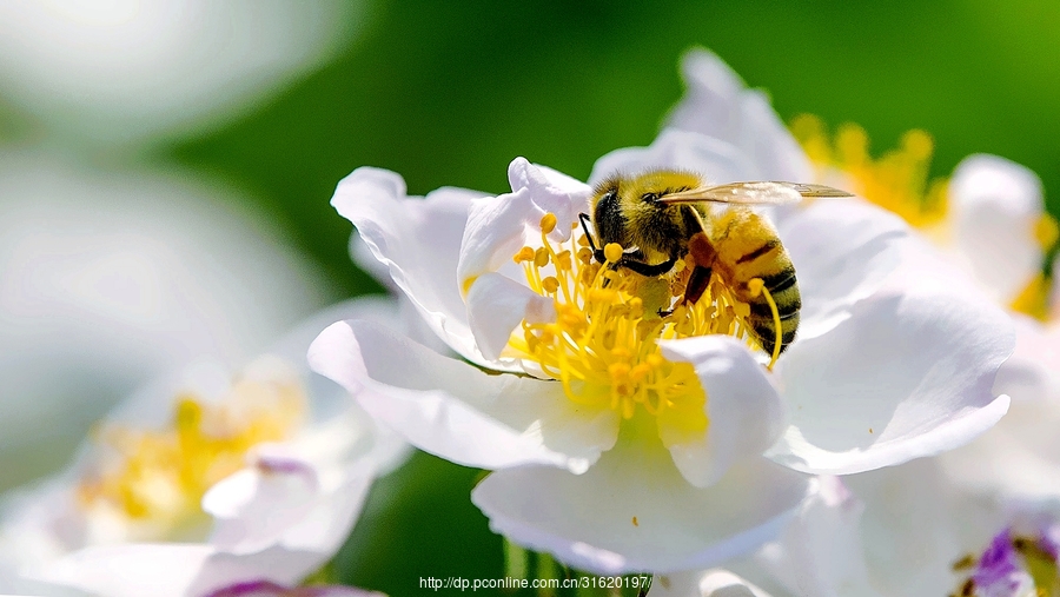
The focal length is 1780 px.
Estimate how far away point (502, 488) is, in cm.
8.8
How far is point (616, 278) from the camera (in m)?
0.098
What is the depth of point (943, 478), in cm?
10.5
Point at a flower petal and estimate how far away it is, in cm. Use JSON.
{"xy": [638, 511], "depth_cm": 9.1}
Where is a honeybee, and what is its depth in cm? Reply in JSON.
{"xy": [706, 238], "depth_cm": 9.5}
